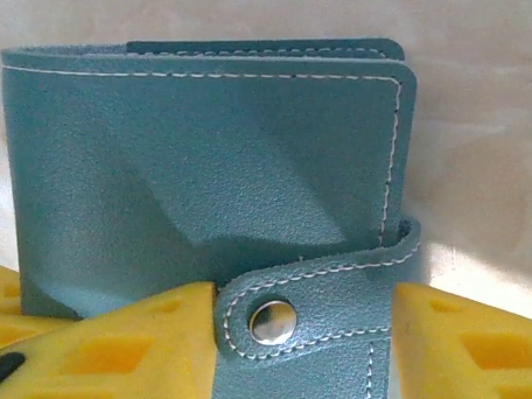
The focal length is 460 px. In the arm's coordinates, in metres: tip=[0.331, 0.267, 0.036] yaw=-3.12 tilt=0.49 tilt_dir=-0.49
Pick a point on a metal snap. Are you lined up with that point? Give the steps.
Metal snap: at (273, 322)
Where the gripper would land: (309, 305)
Error right in the picture ≈ -0.002 m
Error up in the picture ≈ 0.002 m
Picture right, in the arm's axes = (cos(yaw), sin(yaw)) = (cos(-3.12), sin(-3.12)) = (-1.000, -0.022)
Picture up, in the arm's axes = (-sin(yaw), cos(yaw)) = (0.022, -1.000)
Move = error right · picture right + error up · picture up = -0.002 · (-1.000, -0.022) + 0.002 · (0.022, -1.000) = (0.002, -0.002) m
Goal = tip + move = (0.331, 0.267) + (0.002, -0.002) = (0.333, 0.265) m
Length of the move = √(0.002² + (-0.002)²) = 0.003 m
Lined up (within 0.02 m)? 0.003 < 0.02, so yes
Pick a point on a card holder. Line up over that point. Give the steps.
Card holder: at (237, 165)
Where the gripper would land: (309, 305)
Error right in the picture ≈ -0.009 m
Error up in the picture ≈ 0.031 m
Picture right, in the arm's axes = (cos(yaw), sin(yaw)) = (cos(-3.12), sin(-3.12)) = (-1.000, -0.022)
Picture up, in the arm's axes = (-sin(yaw), cos(yaw)) = (0.022, -1.000)
Move = error right · picture right + error up · picture up = -0.009 · (-1.000, -0.022) + 0.031 · (0.022, -1.000) = (0.010, -0.031) m
Goal = tip + move = (0.331, 0.267) + (0.010, -0.031) = (0.341, 0.236) m
Length of the move = √(0.010² + (-0.031)²) = 0.033 m
Lined up to begin with (within 0.02 m)? 0.033 ≥ 0.02, so no
